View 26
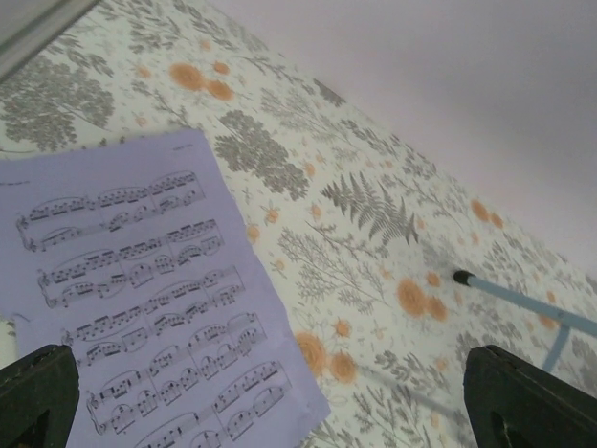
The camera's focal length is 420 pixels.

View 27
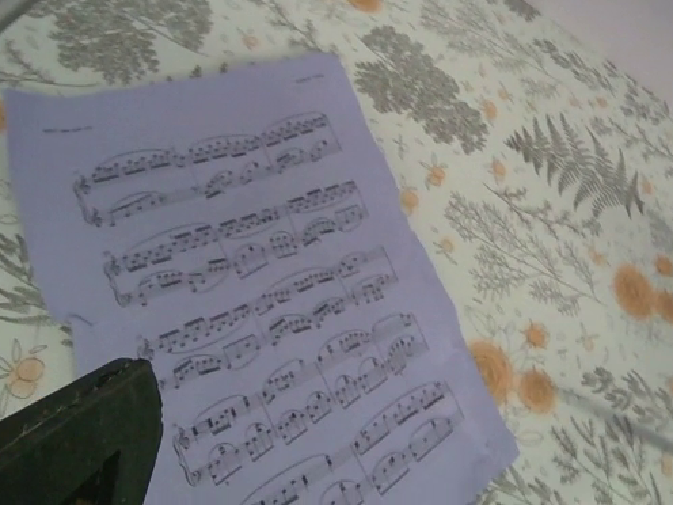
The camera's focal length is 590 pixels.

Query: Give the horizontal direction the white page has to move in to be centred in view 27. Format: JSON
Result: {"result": "right"}
